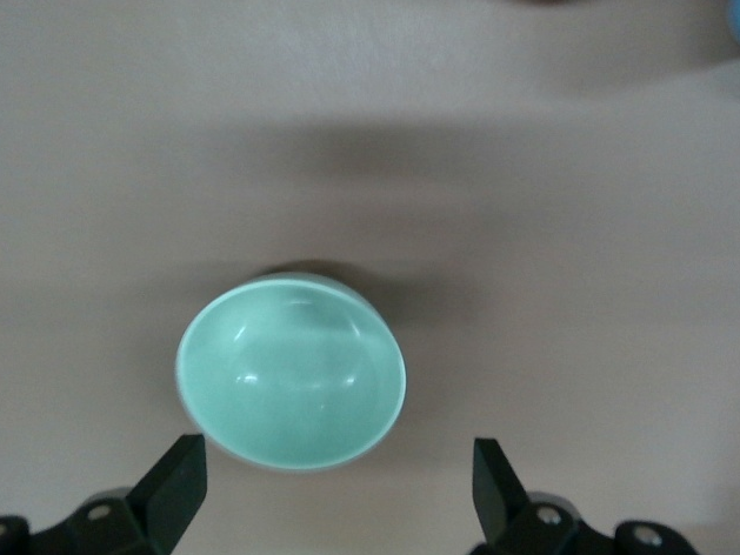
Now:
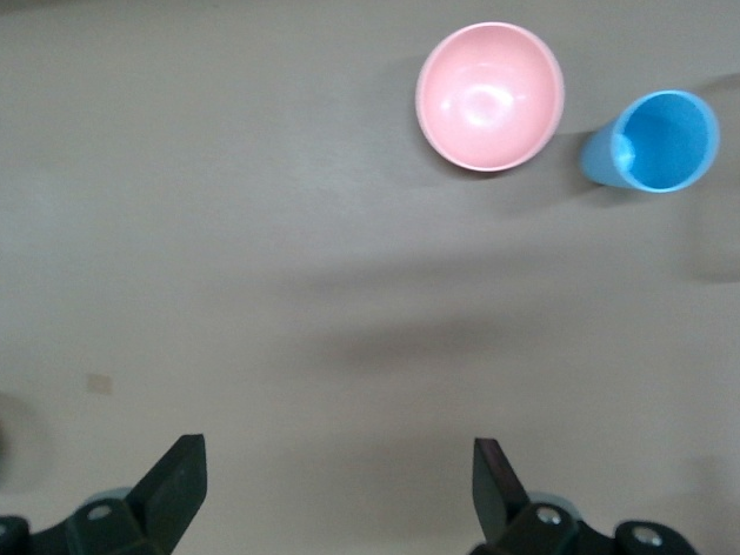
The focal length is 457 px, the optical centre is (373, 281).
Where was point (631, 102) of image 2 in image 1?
out of view
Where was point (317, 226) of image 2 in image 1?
[196, 63]
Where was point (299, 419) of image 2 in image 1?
[166, 394]
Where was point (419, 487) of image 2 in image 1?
[346, 495]
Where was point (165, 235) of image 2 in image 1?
out of view
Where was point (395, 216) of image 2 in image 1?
[354, 65]
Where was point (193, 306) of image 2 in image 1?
out of view
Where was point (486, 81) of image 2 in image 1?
out of view
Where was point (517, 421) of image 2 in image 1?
[502, 426]
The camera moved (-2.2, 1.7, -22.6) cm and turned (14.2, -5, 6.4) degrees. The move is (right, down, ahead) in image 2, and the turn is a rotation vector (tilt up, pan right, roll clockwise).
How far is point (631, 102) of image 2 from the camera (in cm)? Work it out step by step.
Match in image 1: out of view, so can't triangulate
Estimated depth: about 47.3 cm
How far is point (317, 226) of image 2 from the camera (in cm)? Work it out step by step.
Match in image 1: (196, 63)
Lens distortion: small
Without the rotation = (196, 63) rotated by (-14.2, 5, -6.4) degrees = (237, 210)
Parallax in x = 237 - 317 = -80 px
Pixels from centre = 237 - 373 = -136 px
Depth = (focal length * move right - pixels from centre * move ahead) / parallax = (457 * (-2.2) - (-136) * (-22.6)) / (-80) = (-1005.4 - 3073.6) / (-80) = -4079 / (-80) = 51.0 cm
